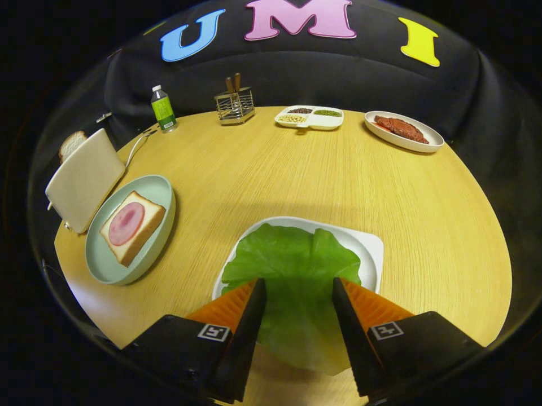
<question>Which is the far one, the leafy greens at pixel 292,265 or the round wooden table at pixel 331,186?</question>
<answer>The round wooden table</answer>
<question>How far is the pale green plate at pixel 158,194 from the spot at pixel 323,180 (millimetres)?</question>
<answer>258 mm</answer>
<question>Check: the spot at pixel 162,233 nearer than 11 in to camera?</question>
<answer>Yes</answer>
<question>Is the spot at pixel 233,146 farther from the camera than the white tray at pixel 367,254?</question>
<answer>Yes</answer>
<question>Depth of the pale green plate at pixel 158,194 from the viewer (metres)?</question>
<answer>0.263 m</answer>
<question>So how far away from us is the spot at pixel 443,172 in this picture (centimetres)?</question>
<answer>22.7 cm</answer>
